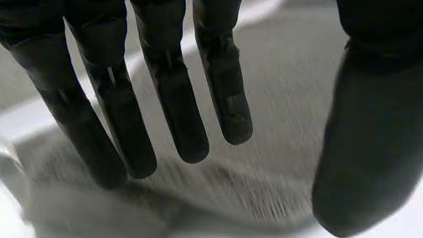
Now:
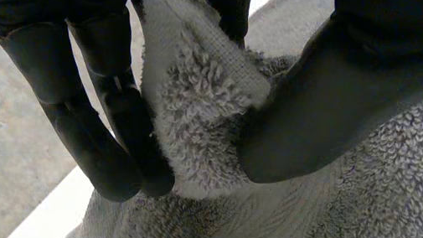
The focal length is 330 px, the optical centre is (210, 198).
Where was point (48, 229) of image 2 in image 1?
[16, 127]
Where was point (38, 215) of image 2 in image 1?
[9, 115]
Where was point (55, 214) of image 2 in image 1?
[26, 118]
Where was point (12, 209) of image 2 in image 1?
out of view
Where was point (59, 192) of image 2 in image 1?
[34, 103]
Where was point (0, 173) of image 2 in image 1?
out of view
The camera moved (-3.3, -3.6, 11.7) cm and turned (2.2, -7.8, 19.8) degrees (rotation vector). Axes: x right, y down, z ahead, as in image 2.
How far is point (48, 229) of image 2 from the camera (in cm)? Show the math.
Same point in image 1: (16, 127)
Lens distortion: small
With the camera's turn undone = (16, 127) rotated by (-2.2, 7.8, -19.8) degrees = (63, 202)
Disparity in y = 202 - 229 = -27 px
Pixels from centre = 202 - 198 = 4 px
Depth = (focal length * move down - pixels from centre * move ahead) / disparity = (330 * (-3.6) - 4 * 11.7) / (-27) = (-1188 - 46.8) / (-27) = -1234.8 / (-27) = 45.7 cm
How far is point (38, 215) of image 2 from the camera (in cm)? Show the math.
Same point in image 1: (9, 115)
Lens distortion: small
With the camera's turn undone = (9, 115) rotated by (-2.2, 7.8, -19.8) degrees = (54, 193)
Disparity in y = 193 - 215 = -22 px
Pixels from centre = 193 - 198 = -5 px
Depth = (focal length * move down - pixels from centre * move ahead) / disparity = (330 * (-3.6) - (-5) * 11.7) / (-22) = (-1188 - (-58.5)) / (-22) = -1129.5 / (-22) = 51.3 cm
